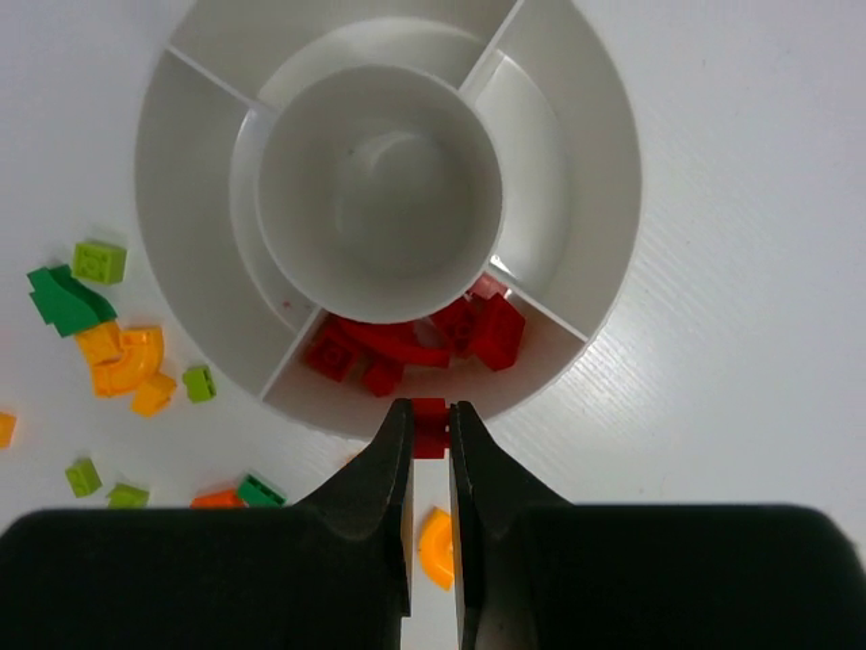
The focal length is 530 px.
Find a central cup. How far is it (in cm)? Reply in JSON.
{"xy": [380, 199], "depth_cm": 22.2}
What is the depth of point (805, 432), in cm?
27.2
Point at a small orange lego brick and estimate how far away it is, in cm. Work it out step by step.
Pixel: (154, 393)
Opposite edges: (143, 416), (163, 375)
Span in pixels = sqrt((163 - 143)**2 + (416 - 375)**2) = 46 px
Real span ~ 2.1 cm
Distance from the camera = focal length * real span / span in pixels = 530 * 2.1 / 46 = 24.2 cm
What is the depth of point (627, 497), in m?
0.278
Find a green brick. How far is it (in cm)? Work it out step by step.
Pixel: (83, 477)
Opposite edges: (75, 461), (90, 493)
Span in pixels = sqrt((90 - 75)**2 + (493 - 461)**2) = 35 px
Real span ~ 1.7 cm
Distance from the camera = focal length * real span / span in pixels = 530 * 1.7 / 35 = 25.7 cm
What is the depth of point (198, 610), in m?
0.030
